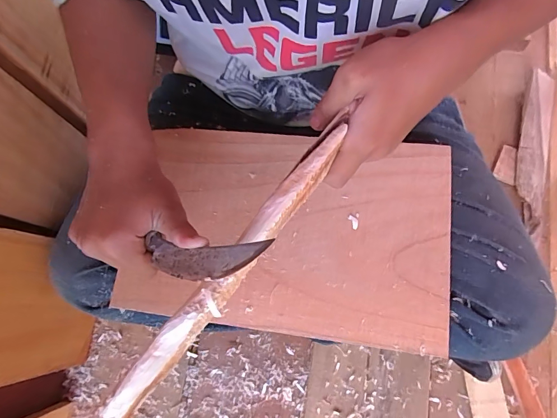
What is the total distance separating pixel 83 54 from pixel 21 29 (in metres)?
0.101

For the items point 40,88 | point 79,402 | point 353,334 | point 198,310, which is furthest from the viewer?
point 79,402

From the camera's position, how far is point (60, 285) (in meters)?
0.411

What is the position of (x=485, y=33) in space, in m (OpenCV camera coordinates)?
(0.154, -0.130, 0.282)

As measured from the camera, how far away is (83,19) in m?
0.338

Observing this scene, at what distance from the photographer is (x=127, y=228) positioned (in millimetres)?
277

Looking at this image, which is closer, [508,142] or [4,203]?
[4,203]

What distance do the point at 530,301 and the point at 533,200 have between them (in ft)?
1.021

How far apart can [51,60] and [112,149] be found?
0.208 metres

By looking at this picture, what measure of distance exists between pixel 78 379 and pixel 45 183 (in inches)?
12.31

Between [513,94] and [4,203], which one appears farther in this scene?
[513,94]

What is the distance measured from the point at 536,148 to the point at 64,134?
0.694m

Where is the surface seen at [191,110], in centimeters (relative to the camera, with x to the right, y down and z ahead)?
(-11.0, -12.5, 48.2)

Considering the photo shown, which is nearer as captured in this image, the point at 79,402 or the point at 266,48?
the point at 266,48

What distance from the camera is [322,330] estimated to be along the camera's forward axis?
357mm

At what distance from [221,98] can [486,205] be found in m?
0.331

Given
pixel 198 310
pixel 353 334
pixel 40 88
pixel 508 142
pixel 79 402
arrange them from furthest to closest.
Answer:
pixel 508 142, pixel 79 402, pixel 40 88, pixel 353 334, pixel 198 310

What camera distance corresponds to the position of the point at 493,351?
36.6cm

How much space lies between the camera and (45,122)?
434 mm

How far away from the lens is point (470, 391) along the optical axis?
0.550 metres

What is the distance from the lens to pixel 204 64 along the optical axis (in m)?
0.439

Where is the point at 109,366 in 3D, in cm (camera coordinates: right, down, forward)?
(-25.4, 23.6, 57.2)

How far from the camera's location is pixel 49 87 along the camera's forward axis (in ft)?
1.425
